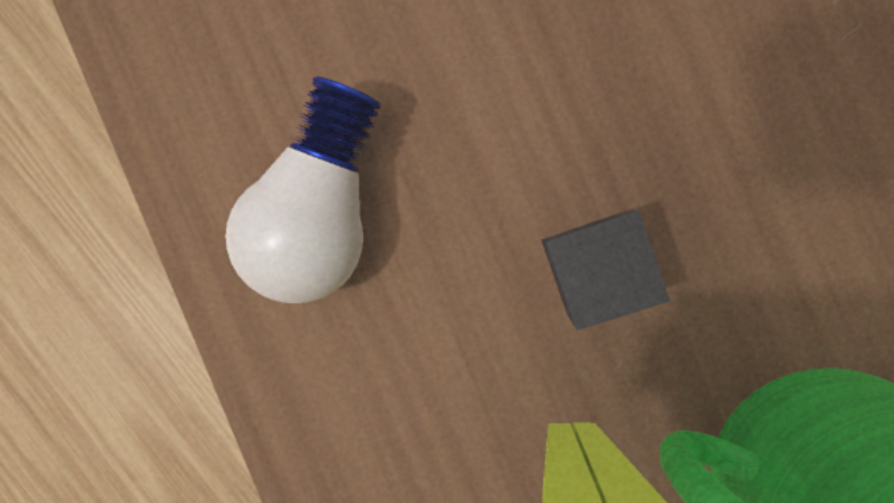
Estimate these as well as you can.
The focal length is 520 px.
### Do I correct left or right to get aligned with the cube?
Right.

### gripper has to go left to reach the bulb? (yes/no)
Yes.

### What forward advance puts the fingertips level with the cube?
Approximately 0.077 m.

